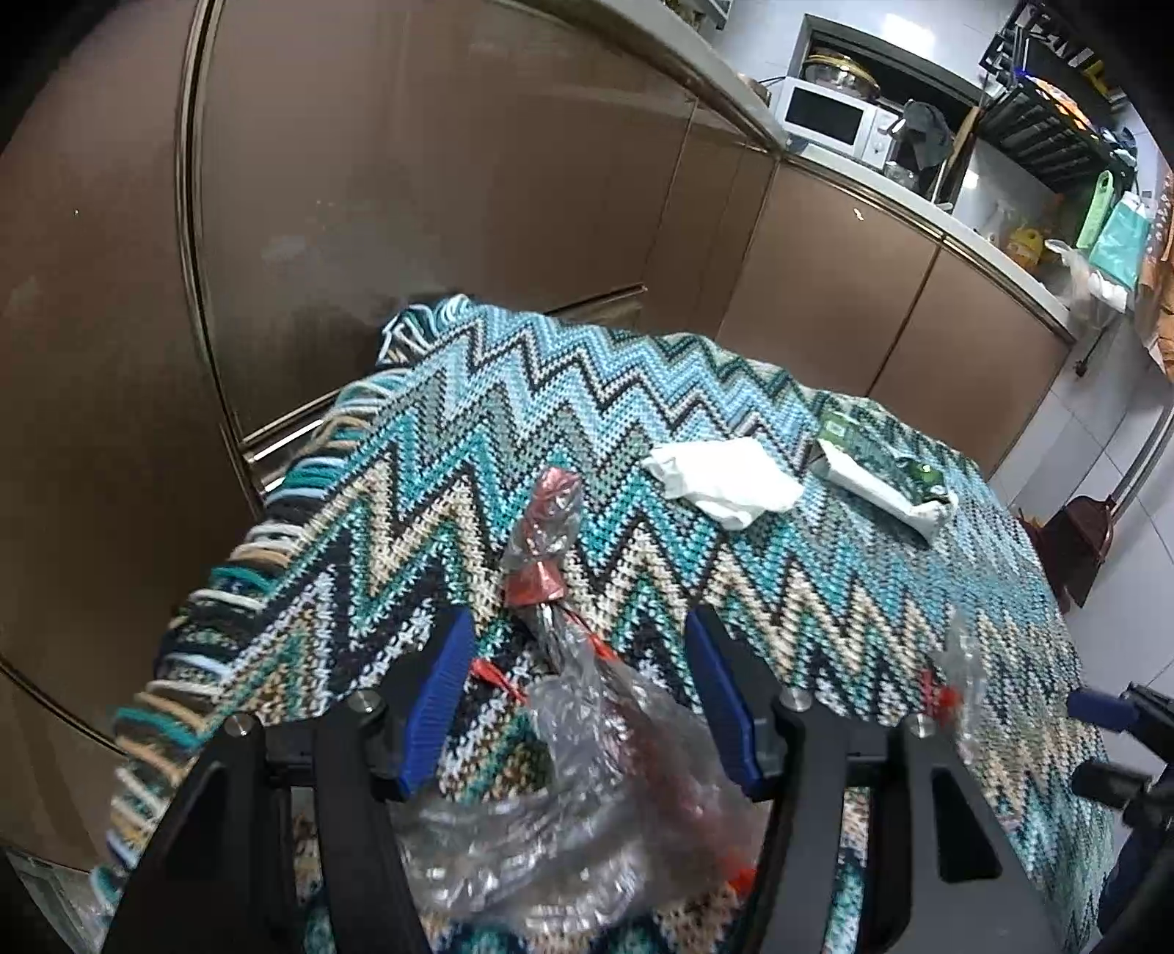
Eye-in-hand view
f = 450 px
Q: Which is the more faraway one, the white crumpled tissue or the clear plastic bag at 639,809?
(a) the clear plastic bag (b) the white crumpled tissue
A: b
